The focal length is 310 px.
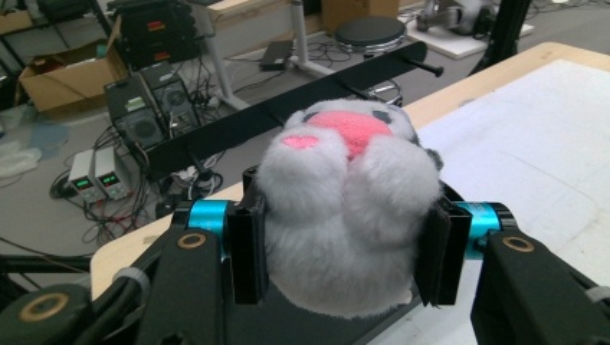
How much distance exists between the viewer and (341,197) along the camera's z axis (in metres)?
0.084

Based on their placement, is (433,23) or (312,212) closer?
(312,212)

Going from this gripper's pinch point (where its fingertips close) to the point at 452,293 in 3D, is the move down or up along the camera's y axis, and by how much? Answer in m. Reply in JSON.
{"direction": "down", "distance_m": 0.025}

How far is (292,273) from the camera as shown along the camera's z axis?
0.083 m

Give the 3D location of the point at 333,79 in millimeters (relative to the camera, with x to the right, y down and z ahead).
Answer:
(22, -74, 249)

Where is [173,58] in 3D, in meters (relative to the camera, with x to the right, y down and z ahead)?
(-1.050, -0.910, 2.474)

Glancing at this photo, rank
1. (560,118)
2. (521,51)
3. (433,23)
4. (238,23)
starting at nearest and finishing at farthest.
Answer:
1. (560,118)
2. (238,23)
3. (521,51)
4. (433,23)

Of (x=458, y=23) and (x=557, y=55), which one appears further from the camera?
(x=458, y=23)

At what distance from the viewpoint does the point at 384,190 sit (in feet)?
0.260

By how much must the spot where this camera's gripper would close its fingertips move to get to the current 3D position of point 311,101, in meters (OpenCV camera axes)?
(-0.005, -0.064, 0.135)

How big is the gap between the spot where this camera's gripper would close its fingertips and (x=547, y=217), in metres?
0.363

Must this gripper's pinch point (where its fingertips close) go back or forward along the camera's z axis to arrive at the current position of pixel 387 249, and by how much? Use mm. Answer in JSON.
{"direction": "back", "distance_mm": 30}

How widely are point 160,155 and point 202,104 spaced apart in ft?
5.945

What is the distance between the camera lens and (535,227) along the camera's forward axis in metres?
0.346

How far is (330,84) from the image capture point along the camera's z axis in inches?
9.84

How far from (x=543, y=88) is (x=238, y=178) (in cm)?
116.5

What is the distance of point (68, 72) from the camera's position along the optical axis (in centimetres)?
187.1

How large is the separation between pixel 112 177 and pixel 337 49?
177.8 cm

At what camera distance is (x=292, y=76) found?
210.8 cm

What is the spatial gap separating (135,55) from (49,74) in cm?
63.3

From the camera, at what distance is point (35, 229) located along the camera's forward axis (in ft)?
4.422

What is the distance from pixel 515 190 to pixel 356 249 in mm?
395

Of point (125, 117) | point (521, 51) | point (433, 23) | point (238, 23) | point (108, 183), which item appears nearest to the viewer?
point (125, 117)

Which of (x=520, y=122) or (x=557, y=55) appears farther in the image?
(x=557, y=55)

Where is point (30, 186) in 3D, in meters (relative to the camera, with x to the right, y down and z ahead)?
(-1.386, 0.070, 1.564)

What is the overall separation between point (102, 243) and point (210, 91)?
111.7 centimetres

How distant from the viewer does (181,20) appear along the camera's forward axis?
2335 mm
